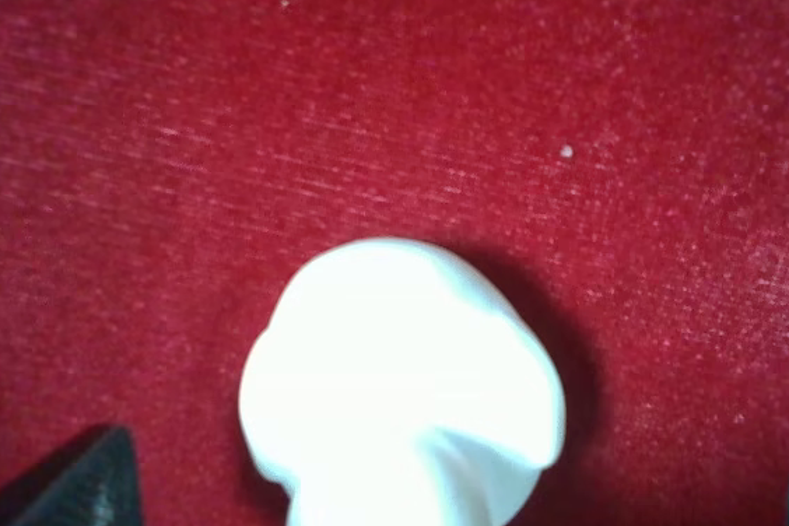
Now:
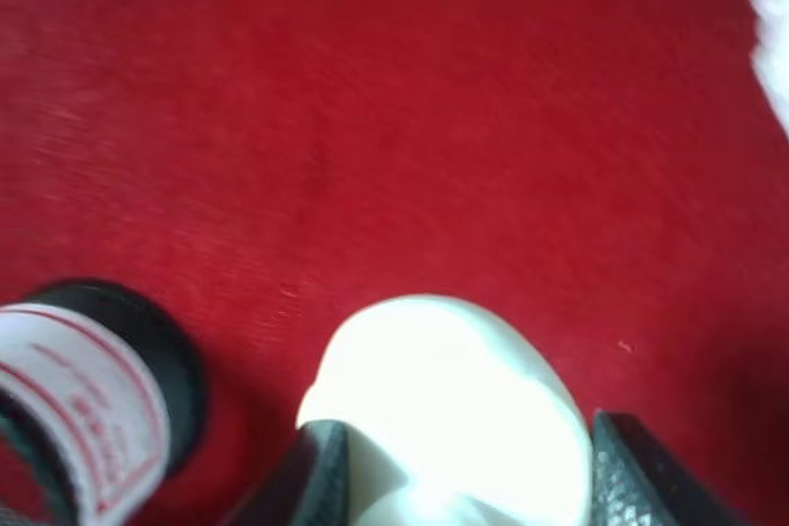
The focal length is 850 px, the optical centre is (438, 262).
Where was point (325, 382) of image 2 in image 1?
moved
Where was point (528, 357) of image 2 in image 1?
moved
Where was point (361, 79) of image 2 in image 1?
out of view
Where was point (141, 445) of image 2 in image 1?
out of view
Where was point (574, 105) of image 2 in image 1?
out of view
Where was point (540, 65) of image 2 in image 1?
out of view
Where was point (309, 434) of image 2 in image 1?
on the gripper
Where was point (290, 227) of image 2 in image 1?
out of view
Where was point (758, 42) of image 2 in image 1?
out of view
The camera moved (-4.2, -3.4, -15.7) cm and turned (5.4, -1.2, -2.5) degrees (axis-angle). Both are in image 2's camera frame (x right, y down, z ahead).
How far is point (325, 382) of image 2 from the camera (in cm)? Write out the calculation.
Match in image 1: it moved, so can't triangulate
Depth: about 11.4 cm
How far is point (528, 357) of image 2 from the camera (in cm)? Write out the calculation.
Match in image 1: it moved, so can't triangulate
Depth: about 11.9 cm
